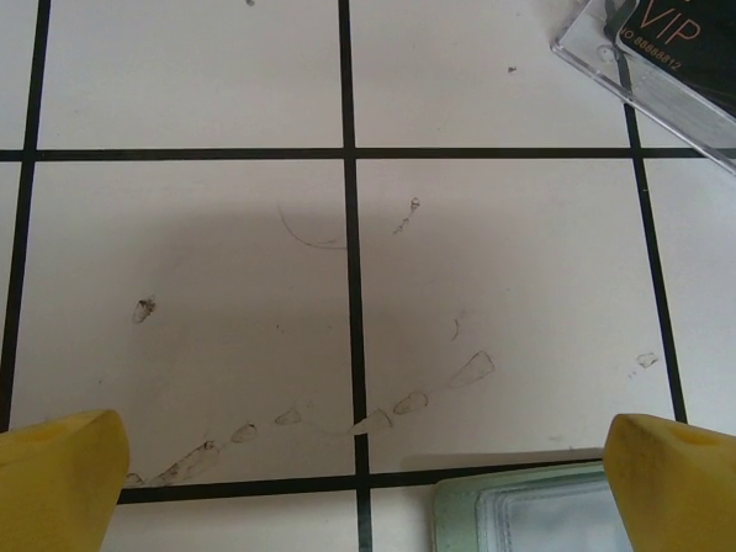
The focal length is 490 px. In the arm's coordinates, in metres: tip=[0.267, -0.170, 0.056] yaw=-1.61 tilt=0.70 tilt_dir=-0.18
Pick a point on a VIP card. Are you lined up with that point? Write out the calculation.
VIP card: at (700, 10)
Where the gripper would land if lowered vertically: (345, 414)
Error right in the picture ≈ 0.109 m
Error up in the picture ≈ 0.123 m
Picture right, in the arm's axes = (cos(yaw), sin(yaw)) = (cos(-1.61), sin(-1.61)) = (-0.039, -0.999)
Picture up, in the arm's axes = (-sin(yaw), cos(yaw)) = (0.999, -0.039)
Move = error right · picture right + error up · picture up = 0.109 · (-0.039, -0.999) + 0.123 · (0.999, -0.039) = (0.119, -0.114) m
Goal = tip + move = (0.267, -0.170) + (0.119, -0.114) = (0.386, -0.284) m
Length of the move = √(0.119² + (-0.114)²) = 0.165 m
Lined up (within 0.02 m)? 0.165 ≥ 0.02, so no
